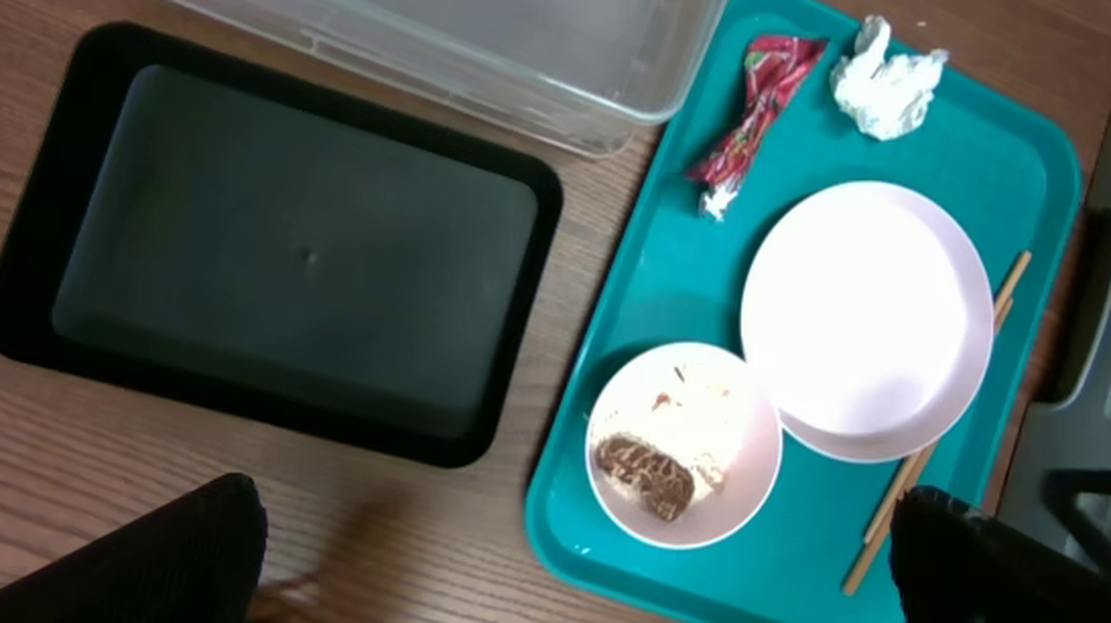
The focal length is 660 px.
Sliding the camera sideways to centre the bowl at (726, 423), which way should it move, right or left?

right

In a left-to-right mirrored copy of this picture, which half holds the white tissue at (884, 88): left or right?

left

